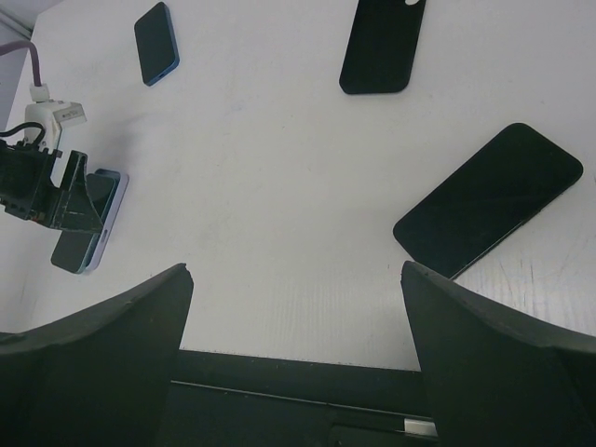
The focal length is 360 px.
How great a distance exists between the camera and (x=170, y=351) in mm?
124

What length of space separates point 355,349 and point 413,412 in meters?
0.070

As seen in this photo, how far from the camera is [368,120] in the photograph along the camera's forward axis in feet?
1.266

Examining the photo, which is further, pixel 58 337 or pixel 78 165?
pixel 78 165

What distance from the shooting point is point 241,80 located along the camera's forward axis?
49.2 cm

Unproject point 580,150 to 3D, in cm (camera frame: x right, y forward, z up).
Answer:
(23.1, 29.0, 6.0)

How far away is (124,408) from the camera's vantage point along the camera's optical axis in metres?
0.091

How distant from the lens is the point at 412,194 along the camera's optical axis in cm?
34.3

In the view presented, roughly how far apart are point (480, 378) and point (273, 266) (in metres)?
0.315

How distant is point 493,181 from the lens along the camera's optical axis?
1.007 feet

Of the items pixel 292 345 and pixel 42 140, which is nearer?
pixel 292 345

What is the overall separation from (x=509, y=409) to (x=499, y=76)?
349mm

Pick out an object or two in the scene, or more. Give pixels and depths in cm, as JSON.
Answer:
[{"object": "black case", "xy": [382, 42], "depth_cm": 39.8}, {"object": "dark blue phone", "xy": [156, 42], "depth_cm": 59.8}]

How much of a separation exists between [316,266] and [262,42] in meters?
0.330

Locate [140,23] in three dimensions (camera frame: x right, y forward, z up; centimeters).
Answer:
(-28.1, 63.6, 35.6)

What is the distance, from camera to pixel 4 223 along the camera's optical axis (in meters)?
0.654

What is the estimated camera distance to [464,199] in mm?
313

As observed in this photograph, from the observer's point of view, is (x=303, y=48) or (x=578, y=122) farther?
(x=303, y=48)
